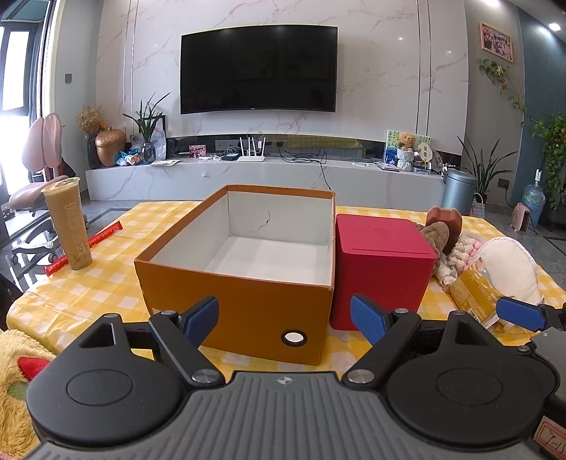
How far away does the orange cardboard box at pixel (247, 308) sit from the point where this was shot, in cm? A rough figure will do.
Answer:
25 centimetres
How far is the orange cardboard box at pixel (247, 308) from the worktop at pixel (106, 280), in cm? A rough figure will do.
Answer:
31 centimetres
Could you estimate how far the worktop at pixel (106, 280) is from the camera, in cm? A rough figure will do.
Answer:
39 centimetres
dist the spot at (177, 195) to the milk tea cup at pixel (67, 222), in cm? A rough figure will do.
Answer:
168 centimetres
